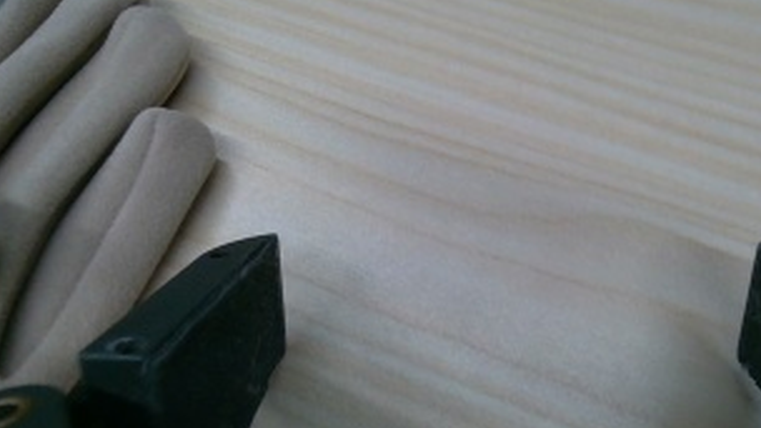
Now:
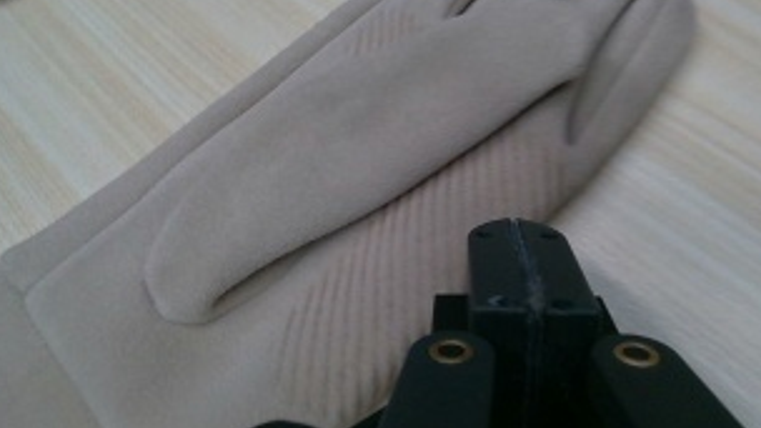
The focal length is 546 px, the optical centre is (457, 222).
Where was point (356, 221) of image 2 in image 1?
out of view
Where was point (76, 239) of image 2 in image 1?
out of view
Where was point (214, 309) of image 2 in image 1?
out of view
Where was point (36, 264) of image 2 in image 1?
out of view
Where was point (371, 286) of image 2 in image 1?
out of view
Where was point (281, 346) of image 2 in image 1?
out of view
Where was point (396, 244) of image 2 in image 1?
out of view
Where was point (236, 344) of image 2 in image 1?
out of view
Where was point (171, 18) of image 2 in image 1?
out of view
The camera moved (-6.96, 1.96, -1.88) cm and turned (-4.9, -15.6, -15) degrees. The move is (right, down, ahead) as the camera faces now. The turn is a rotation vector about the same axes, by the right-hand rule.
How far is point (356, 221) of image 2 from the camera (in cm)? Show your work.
Same point in image 1: out of view, so can't triangulate
Estimated depth ≈ 11.5 cm
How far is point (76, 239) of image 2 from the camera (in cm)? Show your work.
Same point in image 1: out of view, so can't triangulate
Estimated depth ≈ 12.4 cm
